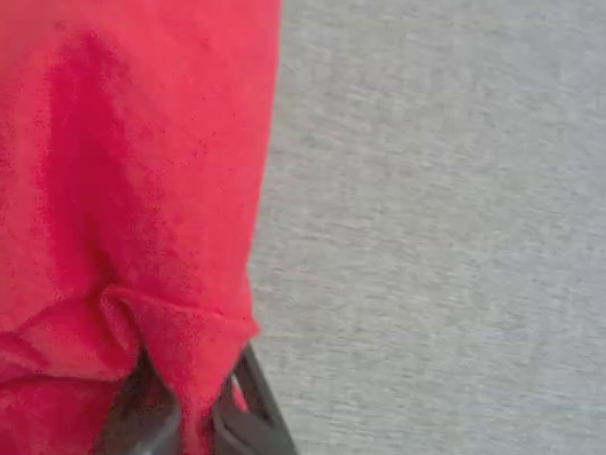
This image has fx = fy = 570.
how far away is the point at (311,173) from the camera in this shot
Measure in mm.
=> 154
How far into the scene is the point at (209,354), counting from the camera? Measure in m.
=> 0.085
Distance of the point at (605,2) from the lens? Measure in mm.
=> 210
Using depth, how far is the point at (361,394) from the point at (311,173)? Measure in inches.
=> 2.3
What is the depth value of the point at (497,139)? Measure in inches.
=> 7.2
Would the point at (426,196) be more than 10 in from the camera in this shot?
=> No
